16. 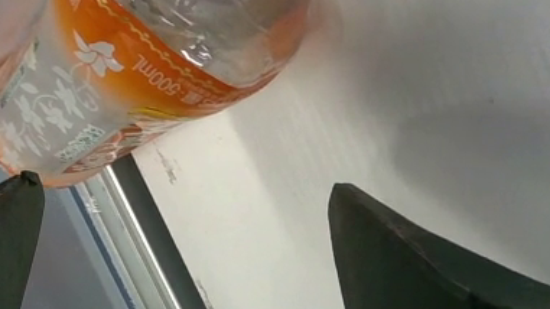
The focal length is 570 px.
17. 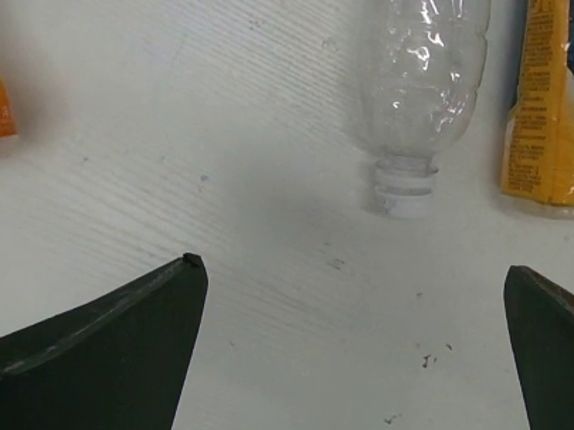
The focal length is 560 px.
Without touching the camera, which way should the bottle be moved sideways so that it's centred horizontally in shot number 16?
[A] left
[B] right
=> [B] right
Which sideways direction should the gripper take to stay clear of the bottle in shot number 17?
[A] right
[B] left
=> [B] left
